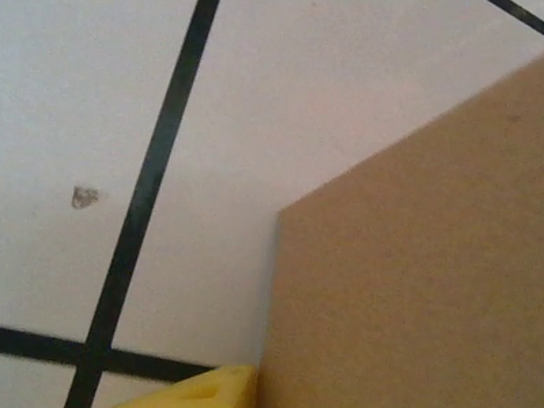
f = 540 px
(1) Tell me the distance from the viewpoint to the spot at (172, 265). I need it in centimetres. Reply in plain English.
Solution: From the lens, the spot at (172, 265) is about 9.4 cm away.
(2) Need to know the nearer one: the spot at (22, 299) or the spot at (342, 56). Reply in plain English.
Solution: Between the spot at (22, 299) and the spot at (342, 56), the one that comes first in depth is the spot at (22, 299).
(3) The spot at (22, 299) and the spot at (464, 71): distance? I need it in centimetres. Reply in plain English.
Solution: The direct distance between the spot at (22, 299) and the spot at (464, 71) works out to 10.1 cm.
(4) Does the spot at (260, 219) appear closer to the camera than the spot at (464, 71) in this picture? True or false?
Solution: true
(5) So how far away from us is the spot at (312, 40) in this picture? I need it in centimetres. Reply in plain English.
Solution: The photo places the spot at (312, 40) at a depth of 10.7 cm.
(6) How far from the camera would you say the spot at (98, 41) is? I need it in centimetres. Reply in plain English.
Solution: The spot at (98, 41) is at a depth of 9.2 cm.
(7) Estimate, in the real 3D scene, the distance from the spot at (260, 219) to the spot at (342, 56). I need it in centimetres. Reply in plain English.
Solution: The estimated distance from the spot at (342, 56) to the spot at (260, 219) is 3.8 cm.
